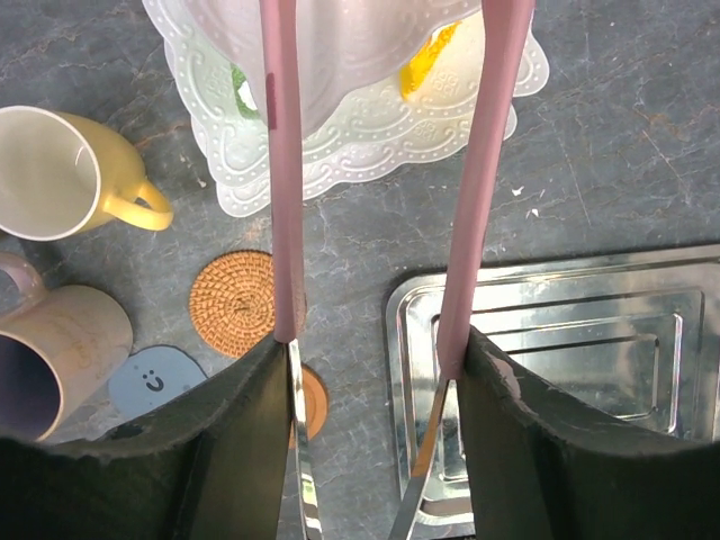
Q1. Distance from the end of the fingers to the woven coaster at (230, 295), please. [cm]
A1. About 30.0 centimetres.

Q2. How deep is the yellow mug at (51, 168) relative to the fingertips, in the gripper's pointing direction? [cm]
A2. About 20.0 centimetres.

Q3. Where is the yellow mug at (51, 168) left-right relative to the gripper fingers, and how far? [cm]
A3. Left by 23.5 centimetres.

